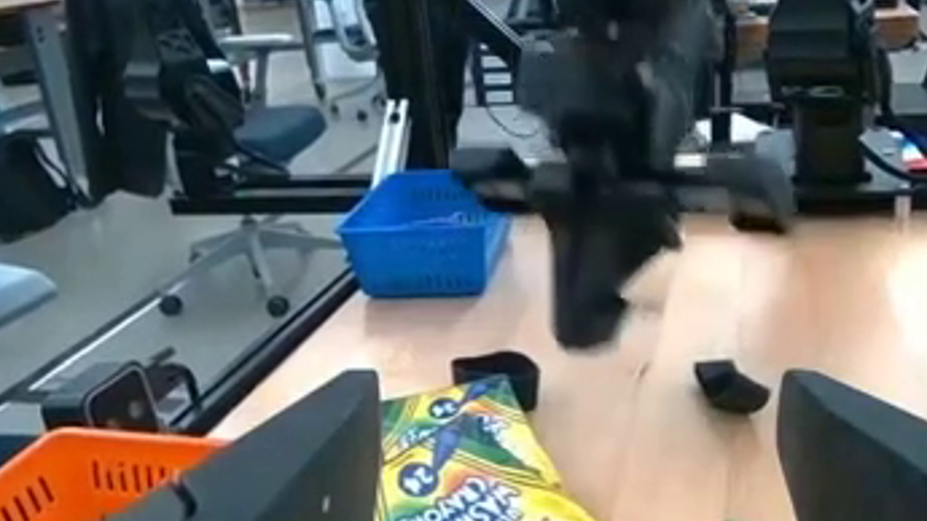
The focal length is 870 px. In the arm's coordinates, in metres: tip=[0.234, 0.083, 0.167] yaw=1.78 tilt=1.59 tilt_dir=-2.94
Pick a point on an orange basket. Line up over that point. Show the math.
Orange basket: pixel (79, 476)
Going straight down, the gripper lands: below the image
Error right in the image ≈ -0.202 m
Error up in the image ≈ 0.212 m
Image right, in the arm's axes = (cos(yaw), sin(yaw)) = (cos(1.78), sin(1.78)) = (-0.208, 0.978)
Image up, in the arm's axes = (-sin(yaw), cos(yaw)) = (-0.978, -0.208)
Move = error right · image right + error up · image up = -0.202 · (-0.208, 0.978) + 0.212 · (-0.978, -0.208) = (-0.165, -0.242) m
Goal = tip + move = (0.234, 0.083) + (-0.165, -0.242) = (0.069, -0.159) m
Length of the move = √((-0.165)² + (-0.242)²) = 0.293 m
Lined up to begin with (within 0.02 m)? 0.293 ≥ 0.02, so no
